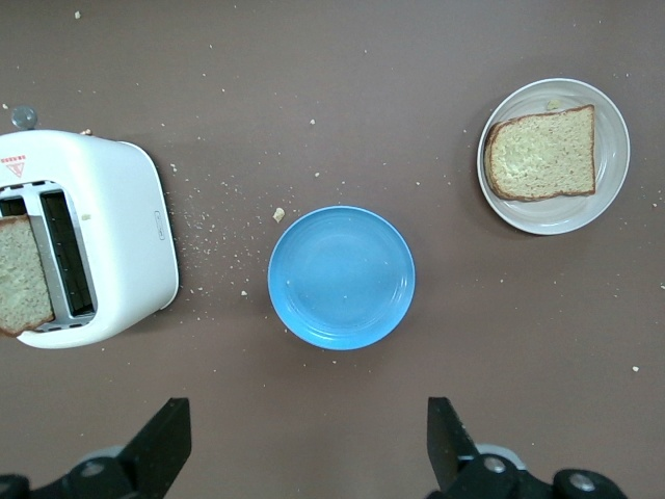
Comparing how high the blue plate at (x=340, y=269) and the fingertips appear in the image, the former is higher.
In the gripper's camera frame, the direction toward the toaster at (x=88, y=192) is up.
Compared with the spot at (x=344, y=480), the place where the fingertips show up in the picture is higher.
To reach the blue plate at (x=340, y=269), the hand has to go right.
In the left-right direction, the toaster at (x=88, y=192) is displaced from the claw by 9.2 inches to the left.
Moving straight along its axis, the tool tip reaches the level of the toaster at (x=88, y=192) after 9.3 inches.
